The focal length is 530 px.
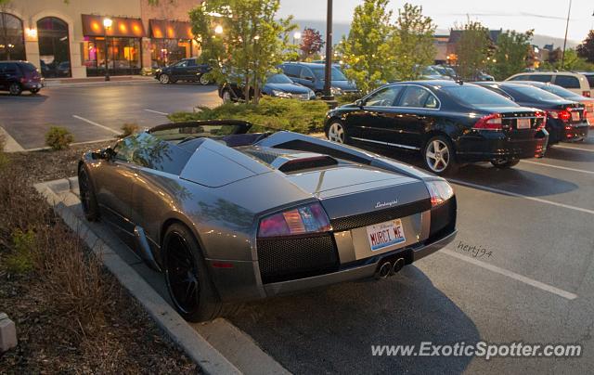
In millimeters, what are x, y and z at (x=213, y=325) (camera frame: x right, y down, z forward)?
(-601, 987, 3779)

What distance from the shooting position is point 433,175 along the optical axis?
14.1 ft

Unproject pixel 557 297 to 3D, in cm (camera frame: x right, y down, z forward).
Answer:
(213, 90, 432)

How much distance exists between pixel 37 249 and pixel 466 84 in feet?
25.7

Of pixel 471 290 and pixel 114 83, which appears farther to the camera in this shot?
pixel 114 83

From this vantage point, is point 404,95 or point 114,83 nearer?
point 404,95

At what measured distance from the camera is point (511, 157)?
27.4 feet

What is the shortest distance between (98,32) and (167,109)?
22.7 metres

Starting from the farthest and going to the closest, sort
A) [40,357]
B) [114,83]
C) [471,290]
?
[114,83], [471,290], [40,357]

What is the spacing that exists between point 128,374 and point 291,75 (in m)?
19.4

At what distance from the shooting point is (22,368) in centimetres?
296

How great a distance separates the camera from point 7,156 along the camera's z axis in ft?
27.7

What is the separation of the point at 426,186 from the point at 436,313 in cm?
97

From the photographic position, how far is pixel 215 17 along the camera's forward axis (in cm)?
1309

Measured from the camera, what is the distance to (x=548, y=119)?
36.7 ft

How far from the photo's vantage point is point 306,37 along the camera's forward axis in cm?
6481

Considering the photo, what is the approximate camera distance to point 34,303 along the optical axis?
3715mm

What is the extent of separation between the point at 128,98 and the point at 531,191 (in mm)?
19013

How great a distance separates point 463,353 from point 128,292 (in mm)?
2459

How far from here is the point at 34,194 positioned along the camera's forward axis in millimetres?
6195

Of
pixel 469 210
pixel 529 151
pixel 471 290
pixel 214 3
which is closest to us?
pixel 471 290

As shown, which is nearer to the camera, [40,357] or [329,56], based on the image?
[40,357]

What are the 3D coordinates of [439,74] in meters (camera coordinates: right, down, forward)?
(8.28, -6.55, 30.69)
